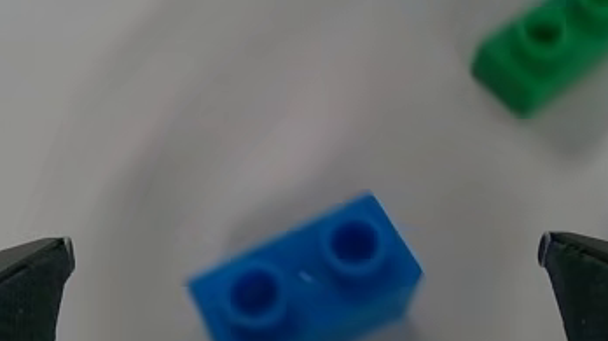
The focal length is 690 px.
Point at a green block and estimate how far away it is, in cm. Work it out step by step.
Pixel: (544, 49)
Endpoints: (533, 8), (582, 74)
Size in pixels = √((582 − 533)² + (74 − 8)²) = 82 px
Real size ≈ 1.8 cm
Depth = focal length × real size / size in pixels = 690 × 1.8 / 82 = 15.1 cm
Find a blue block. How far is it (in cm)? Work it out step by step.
Pixel: (280, 306)
Endpoints: (214, 340), (405, 245)
Size in pixels = √((405 − 214)² + (340 − 245)²) = 213 px
Real size ≈ 3.6 cm
Depth = focal length × real size / size in pixels = 690 × 3.6 / 213 = 11.7 cm
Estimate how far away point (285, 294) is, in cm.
11.3
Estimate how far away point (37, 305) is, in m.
0.089
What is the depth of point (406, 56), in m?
0.164
